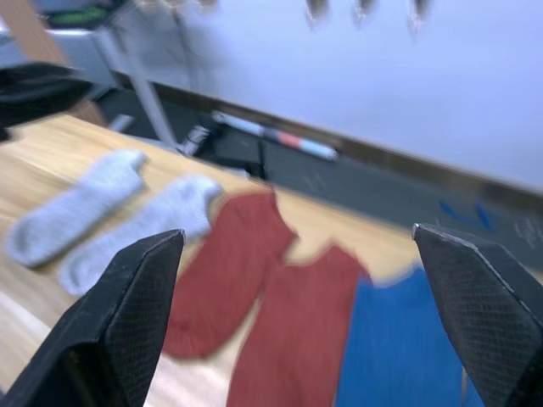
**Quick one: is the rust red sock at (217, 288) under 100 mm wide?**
Yes.

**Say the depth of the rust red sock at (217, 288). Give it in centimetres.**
29.4 cm or so.

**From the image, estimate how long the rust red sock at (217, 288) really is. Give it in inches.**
Roughly 7.1 in at its longest.

